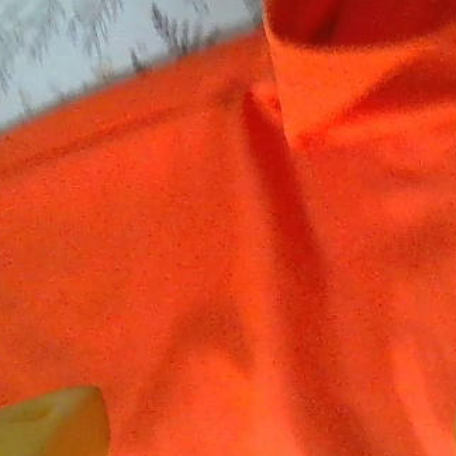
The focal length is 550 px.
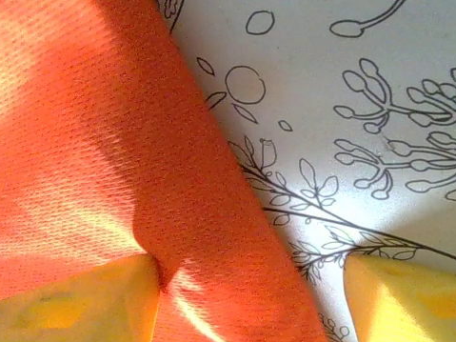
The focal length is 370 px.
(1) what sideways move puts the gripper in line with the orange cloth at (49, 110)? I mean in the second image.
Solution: Something like 47 millimetres left.
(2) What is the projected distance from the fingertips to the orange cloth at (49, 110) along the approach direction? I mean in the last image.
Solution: Approximately 9 millimetres.
